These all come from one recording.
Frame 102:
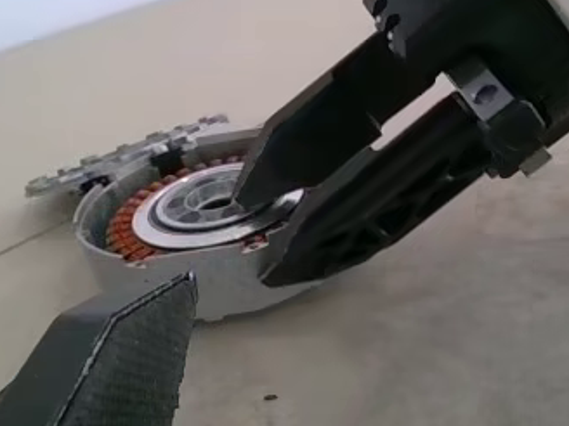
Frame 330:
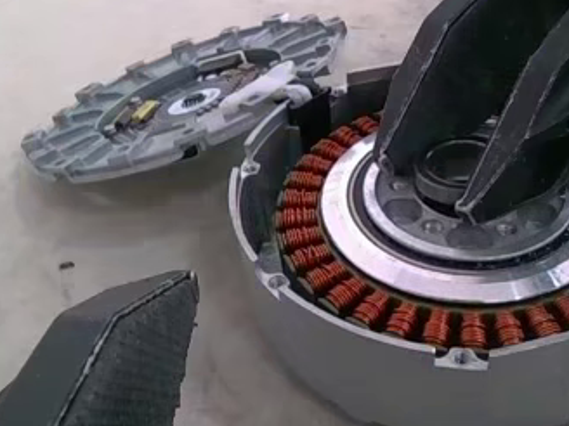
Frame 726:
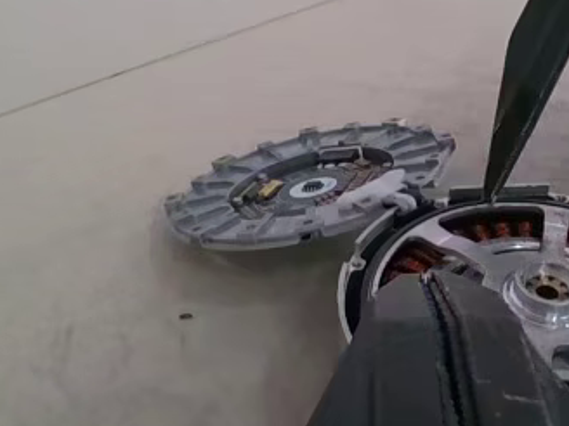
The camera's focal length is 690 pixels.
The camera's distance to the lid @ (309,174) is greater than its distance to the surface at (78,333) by 4.0 centimetres.
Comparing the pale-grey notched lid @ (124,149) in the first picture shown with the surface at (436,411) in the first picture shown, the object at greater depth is the pale-grey notched lid @ (124,149) in the first picture shown.
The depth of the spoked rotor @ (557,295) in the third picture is 14.6 centimetres.
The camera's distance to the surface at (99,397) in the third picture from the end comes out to 7.1 centimetres.
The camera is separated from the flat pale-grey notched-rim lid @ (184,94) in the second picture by 19.5 centimetres.
